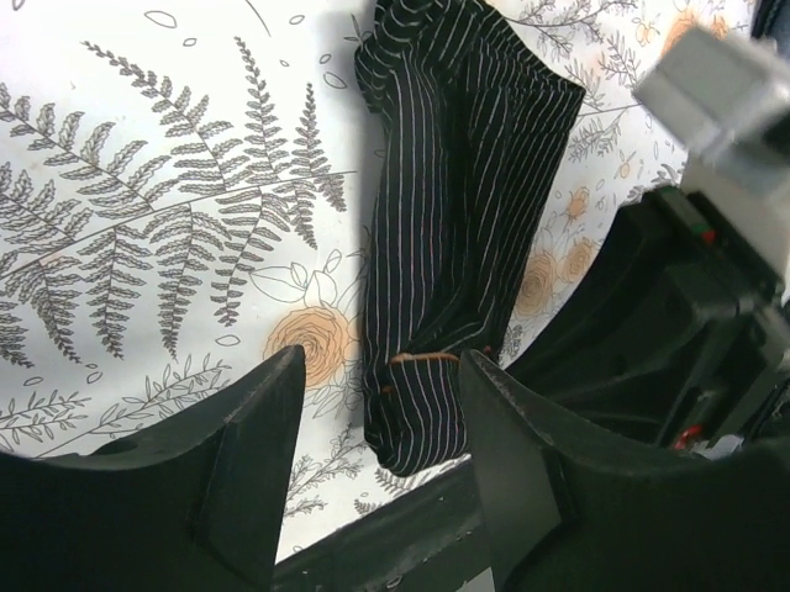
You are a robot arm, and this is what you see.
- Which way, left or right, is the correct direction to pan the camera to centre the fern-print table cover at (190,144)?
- left
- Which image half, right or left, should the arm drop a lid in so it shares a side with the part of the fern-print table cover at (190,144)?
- left
